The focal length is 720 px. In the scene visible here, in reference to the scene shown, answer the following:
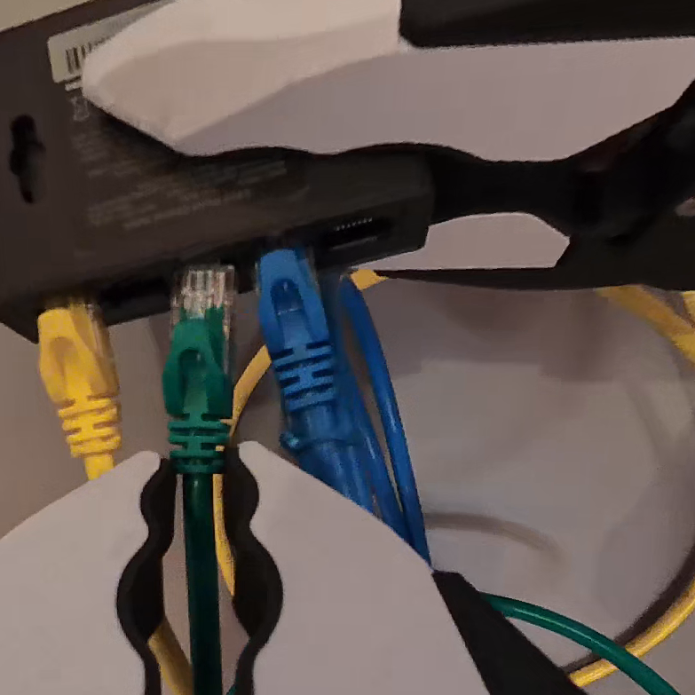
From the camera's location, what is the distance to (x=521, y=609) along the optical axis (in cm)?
25.1

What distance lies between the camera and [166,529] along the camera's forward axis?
0.115 meters

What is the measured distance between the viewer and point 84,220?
5.12 inches

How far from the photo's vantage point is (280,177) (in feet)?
0.435

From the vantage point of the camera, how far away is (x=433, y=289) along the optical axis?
258 mm

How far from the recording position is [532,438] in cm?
26.6

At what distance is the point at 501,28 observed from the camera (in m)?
0.108

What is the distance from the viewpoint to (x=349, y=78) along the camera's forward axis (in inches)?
4.51

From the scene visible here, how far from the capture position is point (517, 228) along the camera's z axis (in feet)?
0.524
